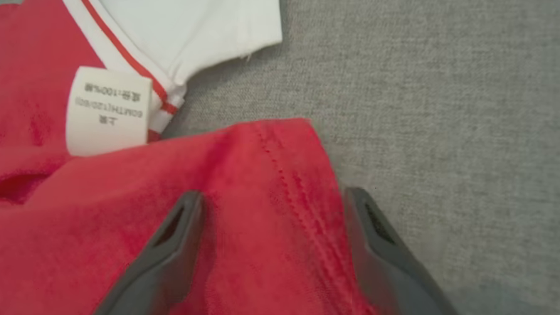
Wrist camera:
- estimated 3D distance, pixel (312, 269) to pixel (446, 313): 39 mm
- d(pixel (548, 250), pixel (452, 96)): 50 mm
- pixel (452, 96) camera distance: 113 mm
- pixel (277, 143) z distance from camera: 113 mm
- pixel (233, 178) distance to camera: 113 mm
- lens-to-pixel (446, 313) distance: 67 mm
